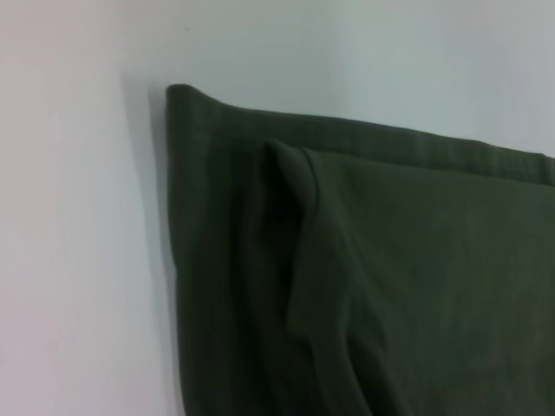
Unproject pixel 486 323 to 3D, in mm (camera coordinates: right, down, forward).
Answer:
(108, 57, 268)

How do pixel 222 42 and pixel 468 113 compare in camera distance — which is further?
pixel 468 113

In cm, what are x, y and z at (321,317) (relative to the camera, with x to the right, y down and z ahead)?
(1.7, 3.7, 18.6)

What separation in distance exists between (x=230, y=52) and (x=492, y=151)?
0.178m

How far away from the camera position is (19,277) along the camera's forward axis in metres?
0.151

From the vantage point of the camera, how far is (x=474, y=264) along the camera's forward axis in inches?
10.76

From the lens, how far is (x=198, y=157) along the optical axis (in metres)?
0.190

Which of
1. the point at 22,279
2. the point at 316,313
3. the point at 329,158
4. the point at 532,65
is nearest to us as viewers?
the point at 22,279

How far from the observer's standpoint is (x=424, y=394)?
0.225m

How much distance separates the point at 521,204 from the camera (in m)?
0.314

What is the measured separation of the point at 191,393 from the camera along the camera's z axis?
0.563ft

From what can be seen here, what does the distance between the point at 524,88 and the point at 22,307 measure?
1.092 feet

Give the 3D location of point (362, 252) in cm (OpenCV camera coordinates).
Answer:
(3.8, 1.7, 21.9)

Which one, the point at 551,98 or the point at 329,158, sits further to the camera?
the point at 551,98

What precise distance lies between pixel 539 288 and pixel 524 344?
0.132 feet

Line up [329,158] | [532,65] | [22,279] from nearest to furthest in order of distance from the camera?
[22,279] → [329,158] → [532,65]

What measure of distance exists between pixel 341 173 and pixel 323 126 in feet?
0.075

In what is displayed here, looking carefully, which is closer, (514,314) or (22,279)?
(22,279)

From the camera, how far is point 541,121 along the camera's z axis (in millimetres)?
357

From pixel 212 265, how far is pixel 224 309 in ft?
0.052

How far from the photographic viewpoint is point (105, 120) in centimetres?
17.7

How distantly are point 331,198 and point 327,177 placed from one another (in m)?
0.011

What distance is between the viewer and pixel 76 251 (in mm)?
162
